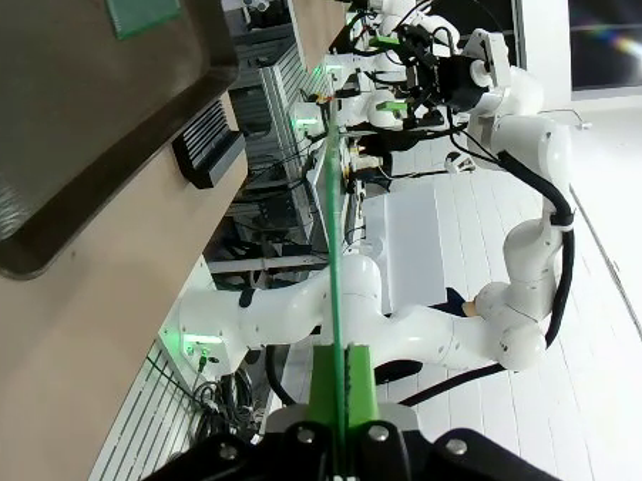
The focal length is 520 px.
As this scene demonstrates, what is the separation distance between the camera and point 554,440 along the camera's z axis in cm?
235.3

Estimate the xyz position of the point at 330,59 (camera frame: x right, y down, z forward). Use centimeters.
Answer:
(4.9, -98.6, 267.6)

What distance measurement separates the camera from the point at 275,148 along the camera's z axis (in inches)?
76.83

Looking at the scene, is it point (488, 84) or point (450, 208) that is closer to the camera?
point (488, 84)

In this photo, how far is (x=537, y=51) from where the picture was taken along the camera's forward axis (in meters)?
5.407

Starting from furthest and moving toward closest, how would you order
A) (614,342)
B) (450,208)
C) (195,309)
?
(450,208)
(614,342)
(195,309)

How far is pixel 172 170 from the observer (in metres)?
0.767

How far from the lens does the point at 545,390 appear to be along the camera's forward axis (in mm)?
2618

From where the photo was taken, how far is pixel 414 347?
36.96 inches

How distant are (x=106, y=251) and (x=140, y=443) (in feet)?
1.344

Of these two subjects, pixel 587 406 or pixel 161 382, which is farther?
pixel 587 406

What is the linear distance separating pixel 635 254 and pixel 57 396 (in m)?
3.771

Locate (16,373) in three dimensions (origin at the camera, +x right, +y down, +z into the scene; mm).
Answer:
(-292, 130, 421)

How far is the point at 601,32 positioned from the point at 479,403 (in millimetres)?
4758

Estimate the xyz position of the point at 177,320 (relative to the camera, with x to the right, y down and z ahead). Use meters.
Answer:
(-0.279, 0.157, 0.963)

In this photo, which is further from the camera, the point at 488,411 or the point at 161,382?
the point at 488,411

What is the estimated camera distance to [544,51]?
5385mm

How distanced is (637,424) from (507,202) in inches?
87.17

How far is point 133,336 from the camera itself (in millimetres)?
626

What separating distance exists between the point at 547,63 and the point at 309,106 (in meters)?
4.731

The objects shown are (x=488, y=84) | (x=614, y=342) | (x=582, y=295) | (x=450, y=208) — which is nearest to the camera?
(x=488, y=84)

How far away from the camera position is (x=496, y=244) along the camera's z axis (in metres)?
3.677

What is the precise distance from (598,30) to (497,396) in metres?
4.682
